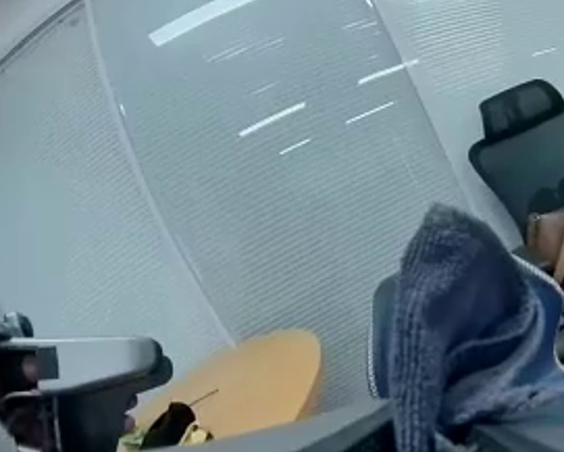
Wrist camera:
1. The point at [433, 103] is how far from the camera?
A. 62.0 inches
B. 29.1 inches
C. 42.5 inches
C
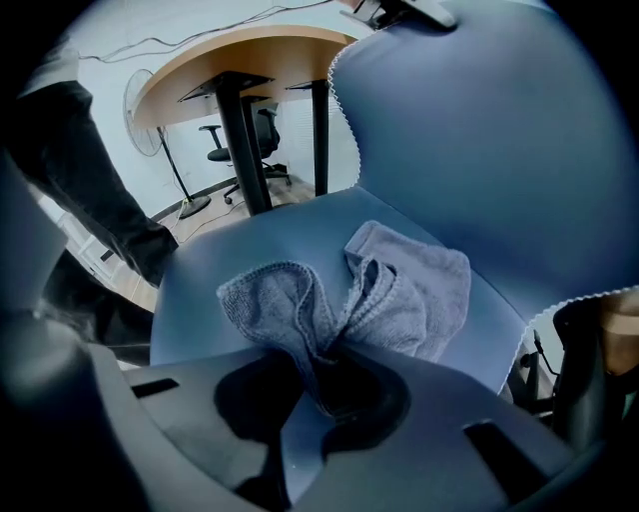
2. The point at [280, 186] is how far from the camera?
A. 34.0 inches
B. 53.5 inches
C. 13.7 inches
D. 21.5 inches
B
